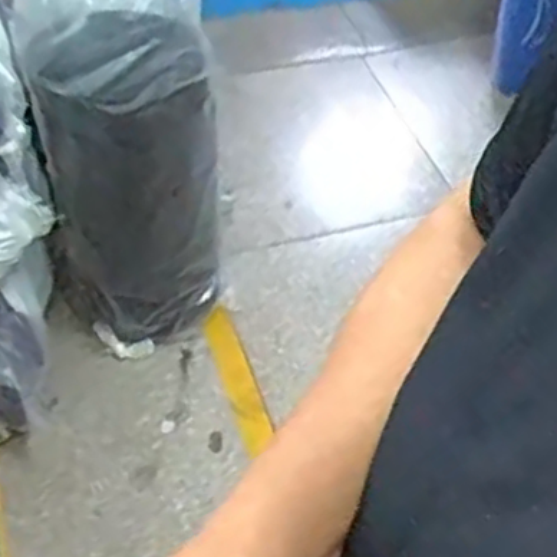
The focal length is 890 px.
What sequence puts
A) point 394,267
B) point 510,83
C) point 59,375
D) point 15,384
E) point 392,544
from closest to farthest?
1. point 392,544
2. point 394,267
3. point 15,384
4. point 59,375
5. point 510,83

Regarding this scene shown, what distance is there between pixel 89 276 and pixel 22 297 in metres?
0.134

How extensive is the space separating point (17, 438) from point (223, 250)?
0.556m

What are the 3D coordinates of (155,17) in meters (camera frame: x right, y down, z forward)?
(-0.167, -0.354, 1.239)

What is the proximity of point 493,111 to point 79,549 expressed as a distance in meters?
1.607

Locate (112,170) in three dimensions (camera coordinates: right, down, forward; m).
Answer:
(-0.273, -0.178, 1.488)

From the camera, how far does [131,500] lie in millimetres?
1484

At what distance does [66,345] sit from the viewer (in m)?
1.643

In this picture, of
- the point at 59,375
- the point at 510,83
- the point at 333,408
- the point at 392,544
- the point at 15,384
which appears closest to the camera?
the point at 392,544

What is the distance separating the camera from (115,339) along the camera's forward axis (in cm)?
168.3

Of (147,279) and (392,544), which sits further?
(147,279)

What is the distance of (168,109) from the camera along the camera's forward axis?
1396 millimetres

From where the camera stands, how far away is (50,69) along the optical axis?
1362 mm

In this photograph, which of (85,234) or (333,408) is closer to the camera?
(333,408)

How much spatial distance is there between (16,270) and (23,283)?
0.148 ft

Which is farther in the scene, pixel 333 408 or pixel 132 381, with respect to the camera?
pixel 132 381

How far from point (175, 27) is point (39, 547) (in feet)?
2.722

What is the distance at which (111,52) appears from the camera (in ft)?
4.191

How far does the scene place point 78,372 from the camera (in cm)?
164.1

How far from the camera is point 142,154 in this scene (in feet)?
4.808

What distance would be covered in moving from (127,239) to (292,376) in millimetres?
397

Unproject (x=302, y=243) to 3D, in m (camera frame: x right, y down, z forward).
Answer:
(0.051, -0.075, 1.921)

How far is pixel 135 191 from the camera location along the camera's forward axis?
1.529 metres
